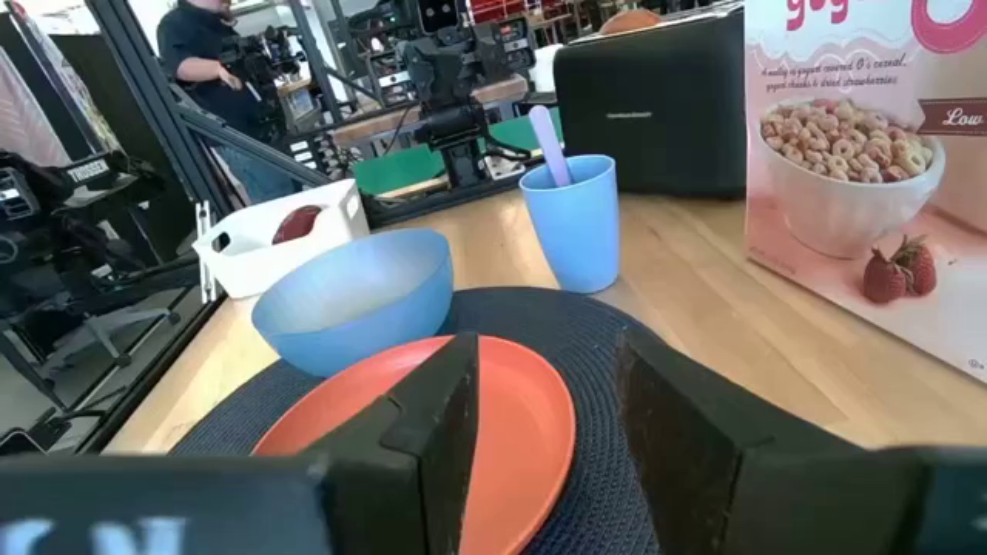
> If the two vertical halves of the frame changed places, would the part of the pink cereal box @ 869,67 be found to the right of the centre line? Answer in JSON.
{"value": "no"}
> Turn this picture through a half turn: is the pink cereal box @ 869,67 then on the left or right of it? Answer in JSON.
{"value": "left"}
